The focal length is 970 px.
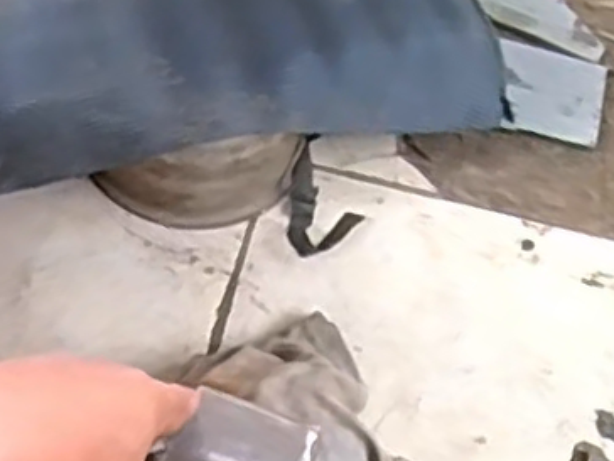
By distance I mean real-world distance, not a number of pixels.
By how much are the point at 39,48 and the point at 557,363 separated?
1.824 feet

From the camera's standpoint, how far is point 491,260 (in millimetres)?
955

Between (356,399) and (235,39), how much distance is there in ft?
1.110

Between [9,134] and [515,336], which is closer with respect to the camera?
[9,134]

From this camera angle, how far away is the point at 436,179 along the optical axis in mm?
997

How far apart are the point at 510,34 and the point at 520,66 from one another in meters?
0.047

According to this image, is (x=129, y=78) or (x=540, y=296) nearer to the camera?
(x=129, y=78)

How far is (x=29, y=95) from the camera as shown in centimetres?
83.7

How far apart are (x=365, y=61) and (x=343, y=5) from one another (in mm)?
66

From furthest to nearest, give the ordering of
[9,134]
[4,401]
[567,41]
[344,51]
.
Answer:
1. [567,41]
2. [344,51]
3. [9,134]
4. [4,401]

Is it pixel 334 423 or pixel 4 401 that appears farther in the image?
pixel 334 423

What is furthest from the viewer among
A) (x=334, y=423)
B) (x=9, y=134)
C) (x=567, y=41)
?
(x=567, y=41)

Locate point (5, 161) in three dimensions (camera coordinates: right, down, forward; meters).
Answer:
(-0.257, -0.059, 0.814)

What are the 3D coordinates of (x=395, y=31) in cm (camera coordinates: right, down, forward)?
(8.6, -19.3, 93.4)

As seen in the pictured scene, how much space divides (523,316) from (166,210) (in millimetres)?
352

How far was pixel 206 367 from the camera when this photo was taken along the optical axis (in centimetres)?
80.0

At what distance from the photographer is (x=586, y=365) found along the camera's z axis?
0.909m

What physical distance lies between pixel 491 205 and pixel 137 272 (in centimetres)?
36.5

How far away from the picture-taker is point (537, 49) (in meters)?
1.079

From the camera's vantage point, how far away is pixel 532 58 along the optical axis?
1.071 metres

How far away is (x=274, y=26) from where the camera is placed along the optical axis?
89.9 centimetres

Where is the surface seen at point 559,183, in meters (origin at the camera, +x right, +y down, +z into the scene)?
(0.262, -0.049, 1.018)

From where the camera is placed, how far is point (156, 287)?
88.7 centimetres
